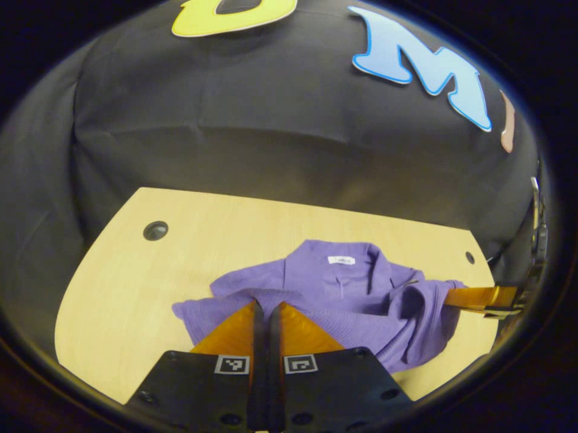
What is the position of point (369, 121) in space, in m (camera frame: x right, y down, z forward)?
(0.178, -0.226, 0.336)

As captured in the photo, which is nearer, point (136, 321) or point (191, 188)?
point (136, 321)

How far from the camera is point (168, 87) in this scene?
28.3 centimetres

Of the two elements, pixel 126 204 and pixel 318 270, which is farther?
pixel 126 204

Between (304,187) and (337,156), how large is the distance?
0.396 feet

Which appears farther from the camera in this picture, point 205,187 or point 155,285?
point 205,187

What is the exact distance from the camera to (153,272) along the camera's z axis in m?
0.274

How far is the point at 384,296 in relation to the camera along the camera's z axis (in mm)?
289

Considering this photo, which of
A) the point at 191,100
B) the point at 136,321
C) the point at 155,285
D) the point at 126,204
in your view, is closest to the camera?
the point at 136,321

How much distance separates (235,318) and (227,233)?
296 mm

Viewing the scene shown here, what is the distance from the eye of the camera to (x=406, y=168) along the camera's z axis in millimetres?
403

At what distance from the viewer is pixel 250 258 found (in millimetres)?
345

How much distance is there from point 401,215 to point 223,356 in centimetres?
60.0

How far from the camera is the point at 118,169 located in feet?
1.443

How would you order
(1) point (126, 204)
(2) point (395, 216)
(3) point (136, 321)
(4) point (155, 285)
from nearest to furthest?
(3) point (136, 321) < (4) point (155, 285) < (1) point (126, 204) < (2) point (395, 216)

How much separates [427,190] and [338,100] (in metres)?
0.367

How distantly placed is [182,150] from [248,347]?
19.44 inches

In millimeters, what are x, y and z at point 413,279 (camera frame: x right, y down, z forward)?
(257, 139, 309)

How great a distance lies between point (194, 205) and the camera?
43.6 centimetres

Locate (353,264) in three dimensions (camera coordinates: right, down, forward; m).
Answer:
(0.130, 0.107, 0.354)

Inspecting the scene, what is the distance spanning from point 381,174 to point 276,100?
30.7 cm

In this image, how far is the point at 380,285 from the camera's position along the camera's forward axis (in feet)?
1.018

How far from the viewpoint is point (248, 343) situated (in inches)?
3.12
